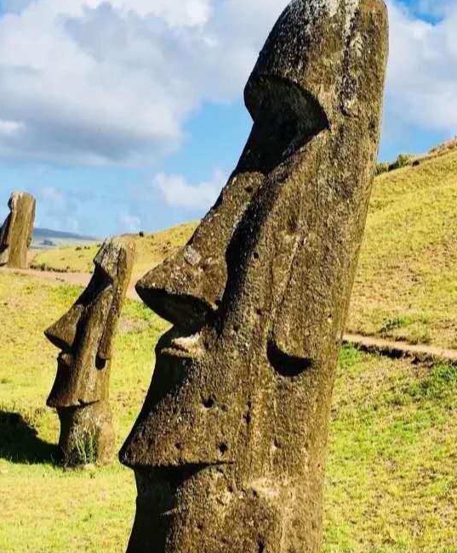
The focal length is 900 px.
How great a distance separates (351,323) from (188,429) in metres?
18.9

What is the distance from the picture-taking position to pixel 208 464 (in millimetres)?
7079

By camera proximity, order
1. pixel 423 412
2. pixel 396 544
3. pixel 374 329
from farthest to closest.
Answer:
pixel 374 329 → pixel 423 412 → pixel 396 544

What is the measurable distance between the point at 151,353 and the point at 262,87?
1944 centimetres

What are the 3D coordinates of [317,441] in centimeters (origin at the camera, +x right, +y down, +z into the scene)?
(74, 134, 747)

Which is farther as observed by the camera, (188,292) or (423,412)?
(423,412)

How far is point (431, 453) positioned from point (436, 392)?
112 inches

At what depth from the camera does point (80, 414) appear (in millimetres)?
17831

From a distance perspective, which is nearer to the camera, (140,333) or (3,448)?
(3,448)

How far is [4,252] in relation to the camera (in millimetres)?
39371

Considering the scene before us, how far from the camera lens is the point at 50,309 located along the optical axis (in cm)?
2986

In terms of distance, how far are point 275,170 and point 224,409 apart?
6.44 ft

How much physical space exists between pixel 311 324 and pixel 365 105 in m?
1.89

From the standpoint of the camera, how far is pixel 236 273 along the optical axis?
7.20 meters

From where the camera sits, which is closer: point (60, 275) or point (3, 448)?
point (3, 448)

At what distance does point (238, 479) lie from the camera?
7155 millimetres

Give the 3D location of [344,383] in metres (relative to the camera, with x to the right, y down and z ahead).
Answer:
(2.64, 2.43, 20.63)

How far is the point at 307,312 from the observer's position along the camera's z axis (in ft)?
23.6

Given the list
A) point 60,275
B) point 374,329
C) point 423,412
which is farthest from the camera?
point 60,275

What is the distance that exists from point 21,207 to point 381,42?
1312 inches

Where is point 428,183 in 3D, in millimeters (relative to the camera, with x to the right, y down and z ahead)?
(11442, -5291, 50659)

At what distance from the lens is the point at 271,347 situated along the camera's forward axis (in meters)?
7.16

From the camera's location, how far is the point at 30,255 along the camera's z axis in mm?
52026
